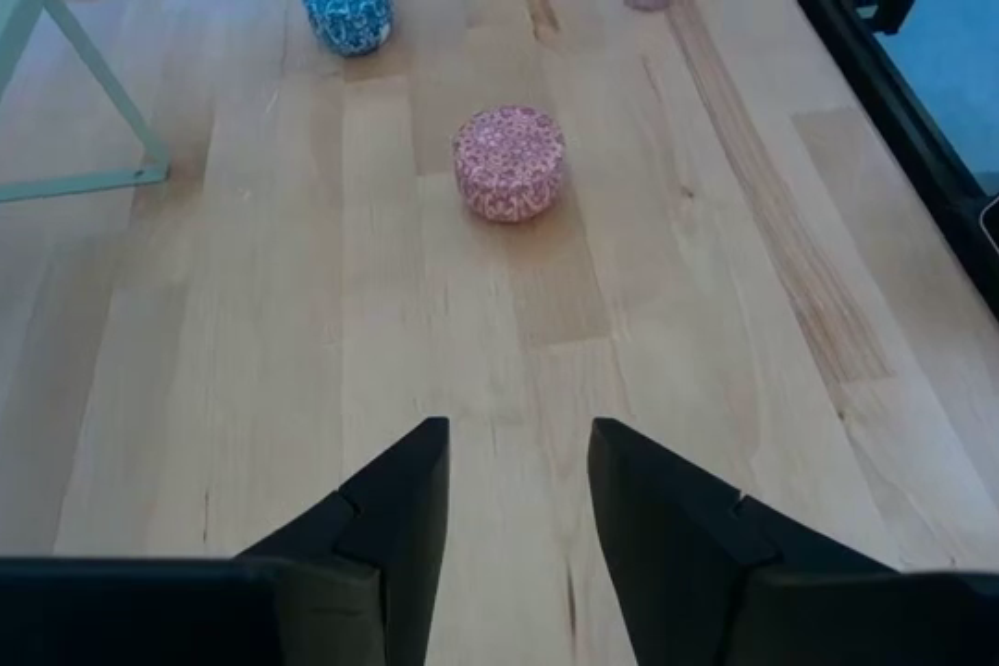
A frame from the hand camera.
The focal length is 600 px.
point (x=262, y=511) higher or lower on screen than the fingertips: lower
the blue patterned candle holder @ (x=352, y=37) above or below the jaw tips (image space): above
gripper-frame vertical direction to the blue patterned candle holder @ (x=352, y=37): up
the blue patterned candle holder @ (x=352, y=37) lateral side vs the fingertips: left
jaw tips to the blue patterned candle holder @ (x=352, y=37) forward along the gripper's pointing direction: 38.2 centimeters
